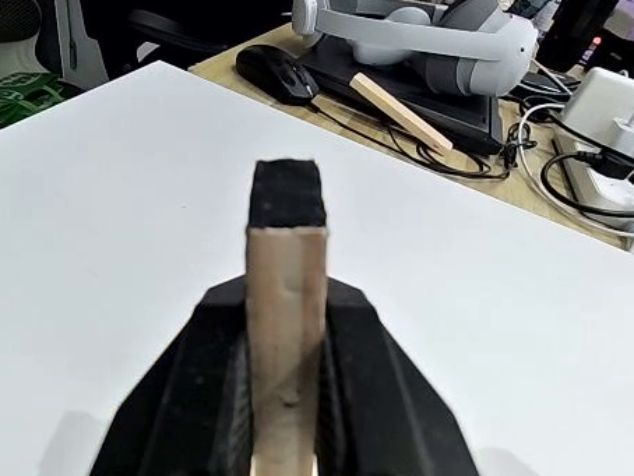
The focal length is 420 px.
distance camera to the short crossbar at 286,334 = 7 centimeters
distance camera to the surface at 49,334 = 20 centimeters
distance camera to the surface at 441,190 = 44 centimeters
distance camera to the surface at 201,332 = 7 centimeters
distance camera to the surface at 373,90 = 50 centimeters
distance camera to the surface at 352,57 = 61 centimeters
